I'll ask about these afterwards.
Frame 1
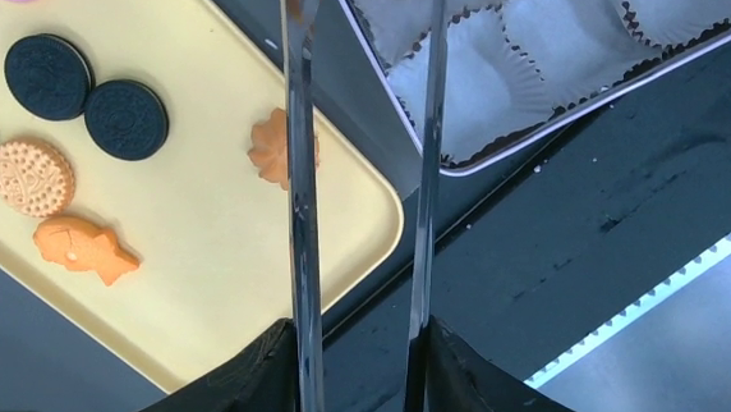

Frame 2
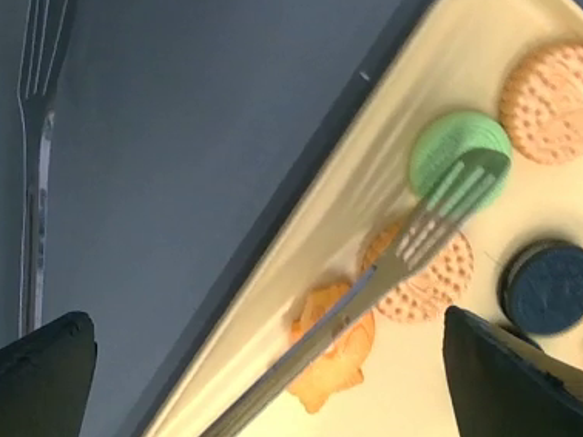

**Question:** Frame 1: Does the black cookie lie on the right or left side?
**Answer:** left

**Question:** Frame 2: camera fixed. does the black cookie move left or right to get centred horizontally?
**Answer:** left

